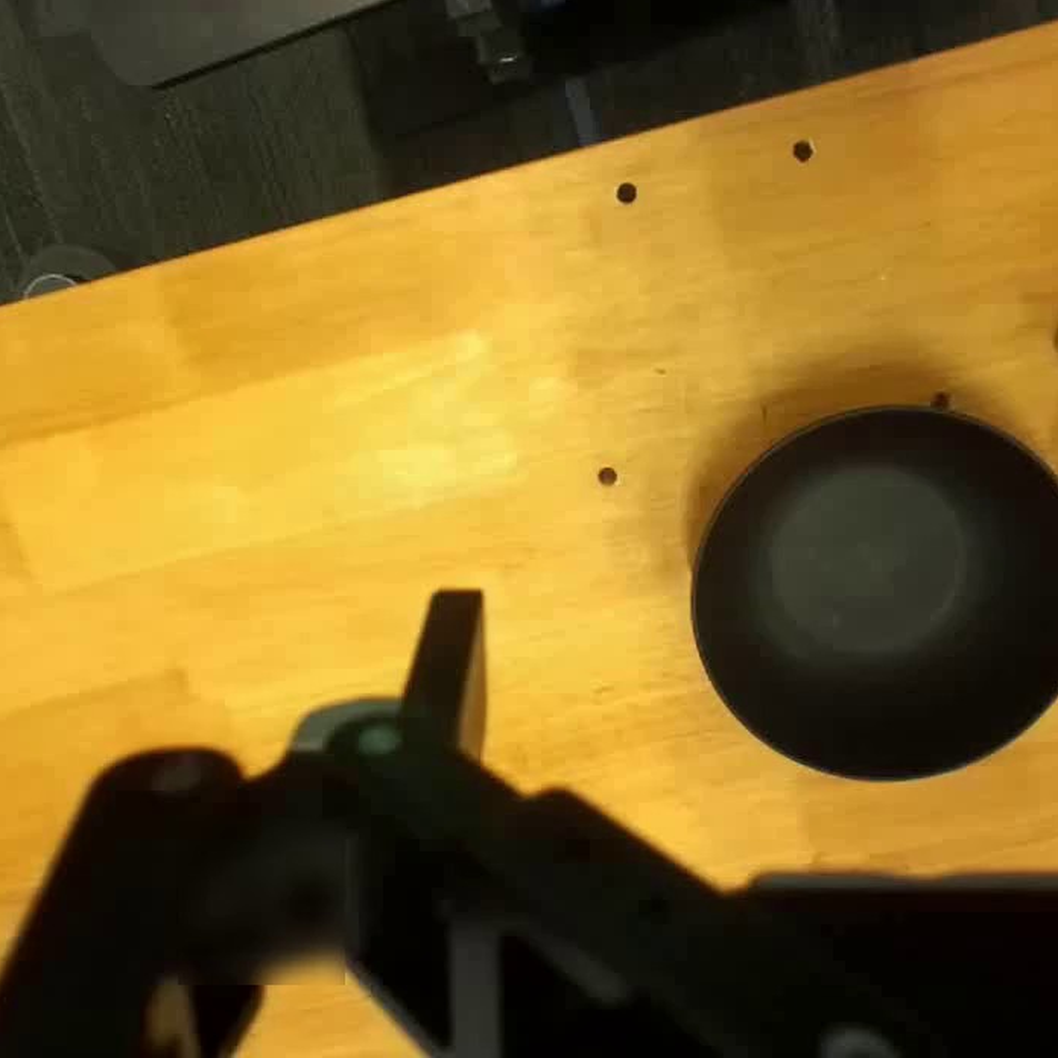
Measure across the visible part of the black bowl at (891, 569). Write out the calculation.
Actual size ≈ 16.5 cm
Opposite edges: (893, 408), (893, 779)
Size in the image = 779 − 408 = 371 px
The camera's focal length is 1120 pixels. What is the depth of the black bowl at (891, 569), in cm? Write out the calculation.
Distance from the camera = focal length × actual size / size in the image = 1120 × 16.5 / 371 = 49.8 cm
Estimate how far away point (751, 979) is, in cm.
7.4
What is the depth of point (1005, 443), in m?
0.469
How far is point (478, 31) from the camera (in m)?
0.509
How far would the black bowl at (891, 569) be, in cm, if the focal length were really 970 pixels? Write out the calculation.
Distance from the camera = focal length × actual size / size in the image = 970 × 16.5 / 371 = 43.1 cm
